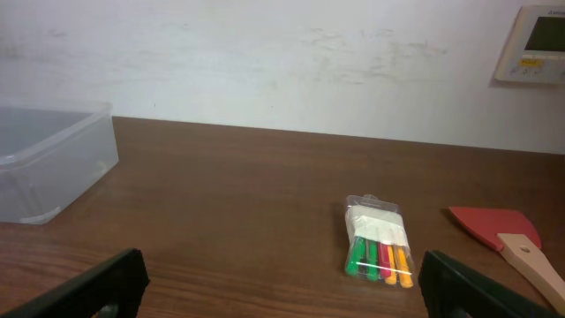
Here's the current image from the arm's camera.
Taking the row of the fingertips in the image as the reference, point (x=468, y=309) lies below it.
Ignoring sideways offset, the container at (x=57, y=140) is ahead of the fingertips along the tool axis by 240mm.
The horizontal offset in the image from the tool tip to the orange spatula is 280mm to the right.
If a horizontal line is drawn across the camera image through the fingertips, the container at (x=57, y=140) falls above it.
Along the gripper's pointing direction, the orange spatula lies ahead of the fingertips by 222mm.
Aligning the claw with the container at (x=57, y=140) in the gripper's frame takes 264mm to the left and 50mm down.
